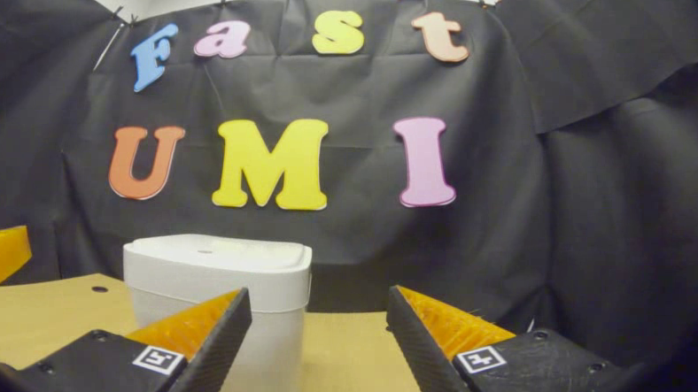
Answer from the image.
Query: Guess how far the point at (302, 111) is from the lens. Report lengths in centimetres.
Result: 83.2
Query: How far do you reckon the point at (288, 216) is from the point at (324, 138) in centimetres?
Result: 28.4
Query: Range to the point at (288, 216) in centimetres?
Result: 80.4
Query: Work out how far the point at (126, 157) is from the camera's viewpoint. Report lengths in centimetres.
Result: 76.4
